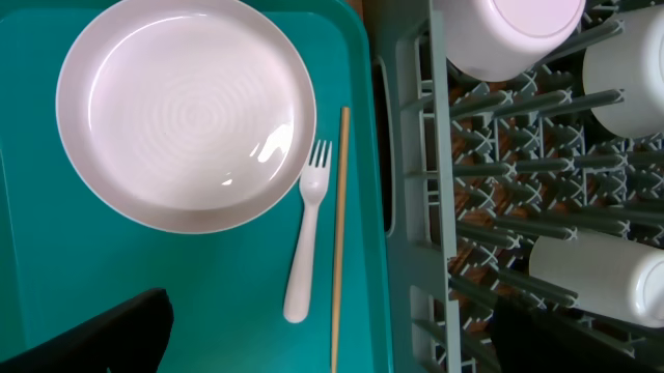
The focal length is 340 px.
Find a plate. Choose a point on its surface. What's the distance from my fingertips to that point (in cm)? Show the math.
Where the fingertips would meet: pixel (329, 306), depth ≈ 9.5 cm
Plate: pixel (187, 109), depth ≈ 27.0 cm
Ahead = object depth − fingertip depth = 27.0 − 9.5 = 17.5 cm
Right of the fingertips ≈ -11.6 cm
Down from the fingertips ≈ -9.7 cm
Straight-line distance = √(ahead² + right² + down²) = √(17.5² + (-11.6)² + (-9.7)²) = 23.1 cm
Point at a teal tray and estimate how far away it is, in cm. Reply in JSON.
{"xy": [42, 258], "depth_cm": 25.4}
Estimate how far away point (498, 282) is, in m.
0.329
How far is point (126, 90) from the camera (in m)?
0.258
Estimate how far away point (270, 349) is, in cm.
29.4
